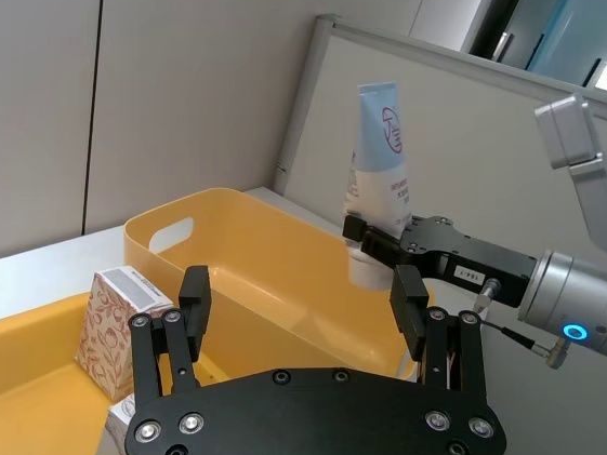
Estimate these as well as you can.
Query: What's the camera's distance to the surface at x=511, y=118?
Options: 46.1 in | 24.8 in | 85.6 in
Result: 24.8 in
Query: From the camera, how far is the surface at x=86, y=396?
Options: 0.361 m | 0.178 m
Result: 0.361 m
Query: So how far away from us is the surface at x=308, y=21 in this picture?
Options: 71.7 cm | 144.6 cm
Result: 71.7 cm
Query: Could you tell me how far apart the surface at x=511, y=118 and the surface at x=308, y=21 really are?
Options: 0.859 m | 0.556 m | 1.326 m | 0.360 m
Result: 0.360 m
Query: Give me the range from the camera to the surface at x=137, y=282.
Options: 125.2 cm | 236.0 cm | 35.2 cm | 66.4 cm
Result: 35.2 cm
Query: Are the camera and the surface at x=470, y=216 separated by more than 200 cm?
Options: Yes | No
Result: No
